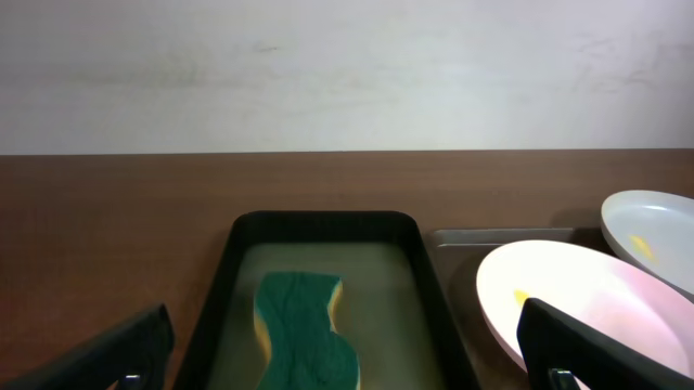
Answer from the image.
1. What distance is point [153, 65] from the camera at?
21.2 inches.
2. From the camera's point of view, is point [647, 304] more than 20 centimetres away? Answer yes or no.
Yes.
